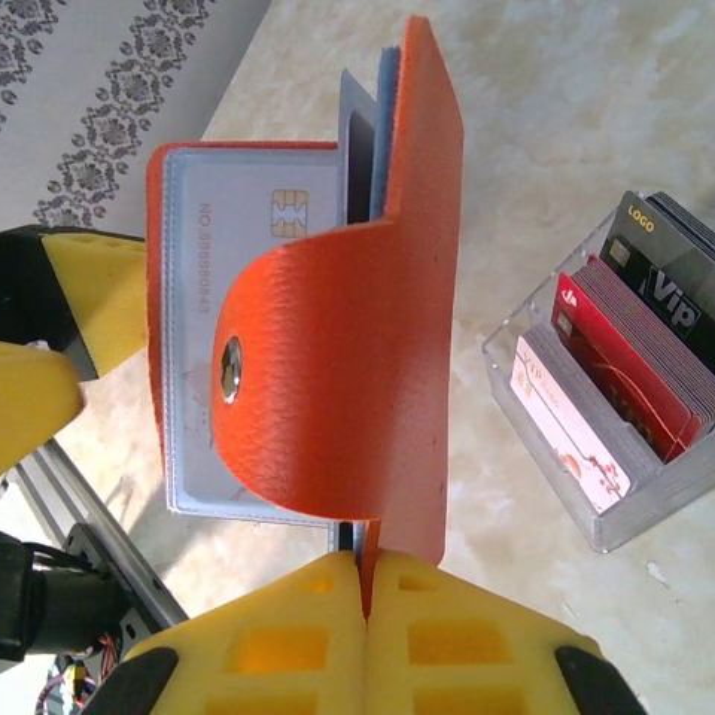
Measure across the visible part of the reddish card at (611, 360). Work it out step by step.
True span ≈ 8.6 cm
Edge pixels: (556, 298), (687, 446)
Span in the image = √((687 − 556)² + (446 − 298)²) = 198 px
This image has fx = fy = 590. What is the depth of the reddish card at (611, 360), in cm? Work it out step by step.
Depth = focal length × true span ÷ span in the image = 590 × 8.6 ÷ 198 = 25.6 cm
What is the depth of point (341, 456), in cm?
7.6
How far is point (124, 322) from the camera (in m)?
0.23
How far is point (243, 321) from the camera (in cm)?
7.9
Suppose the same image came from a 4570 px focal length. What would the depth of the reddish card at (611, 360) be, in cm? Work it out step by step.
Depth = focal length × true span ÷ span in the image = 4570 × 8.6 ÷ 198 = 198.5 cm
